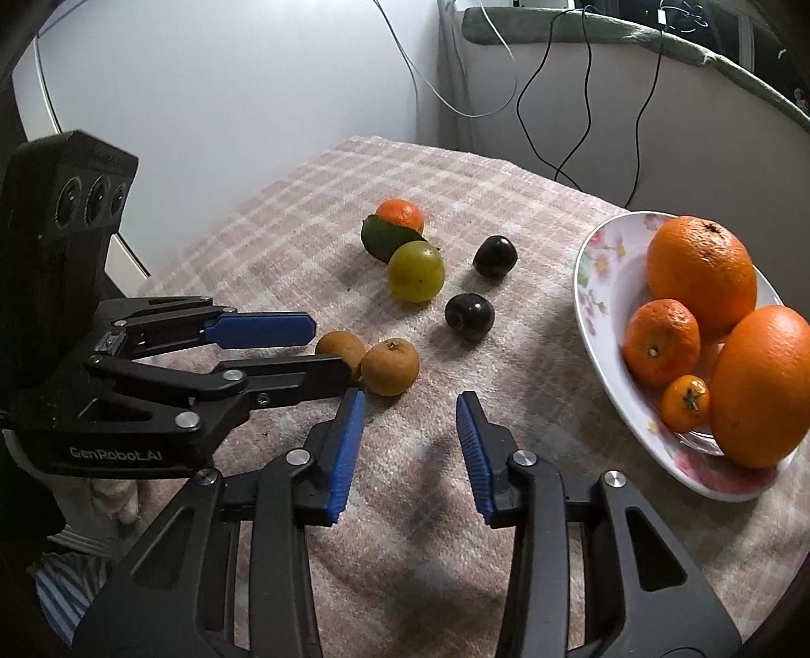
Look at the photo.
The green fruit at (414, 265) measures 31 mm across.
The estimated depth of the floral white plate at (608, 273) from the camera is 143 mm.
The green fruit at (414, 265) lies at roughly 165 mm from the camera.
